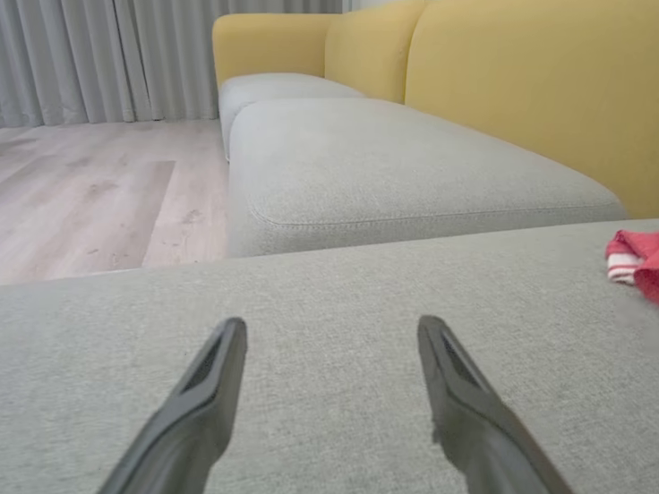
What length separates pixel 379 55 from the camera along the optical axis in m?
1.74

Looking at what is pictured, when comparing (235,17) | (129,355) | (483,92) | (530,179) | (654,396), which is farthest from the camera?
(235,17)

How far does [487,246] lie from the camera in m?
0.36

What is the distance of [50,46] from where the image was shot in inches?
117.92

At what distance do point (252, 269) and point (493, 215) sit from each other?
1.194 feet

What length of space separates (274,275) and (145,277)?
0.09m

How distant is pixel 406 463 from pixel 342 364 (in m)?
0.06

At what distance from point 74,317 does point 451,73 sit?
119.9cm

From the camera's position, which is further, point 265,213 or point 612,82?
point 612,82

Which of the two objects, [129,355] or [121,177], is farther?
[121,177]

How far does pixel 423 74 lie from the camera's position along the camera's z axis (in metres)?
1.41

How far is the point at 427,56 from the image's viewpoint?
1.37m

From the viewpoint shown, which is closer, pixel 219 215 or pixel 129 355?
pixel 129 355

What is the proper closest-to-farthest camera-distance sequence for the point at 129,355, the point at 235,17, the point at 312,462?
the point at 312,462 < the point at 129,355 < the point at 235,17

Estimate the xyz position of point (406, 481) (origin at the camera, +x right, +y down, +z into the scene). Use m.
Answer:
(0.027, 0.082, 0.145)

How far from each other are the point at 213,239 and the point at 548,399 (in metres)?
1.20

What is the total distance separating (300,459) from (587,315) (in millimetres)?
182

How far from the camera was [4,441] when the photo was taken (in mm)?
163

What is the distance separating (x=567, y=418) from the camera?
0.17m

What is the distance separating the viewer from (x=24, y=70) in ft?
9.88

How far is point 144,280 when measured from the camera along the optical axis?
0.30 metres

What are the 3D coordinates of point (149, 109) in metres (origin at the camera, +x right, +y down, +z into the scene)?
(-1.301, -0.993, 3.271)

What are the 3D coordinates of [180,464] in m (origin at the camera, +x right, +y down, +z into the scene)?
(-0.024, 0.034, 0.066)
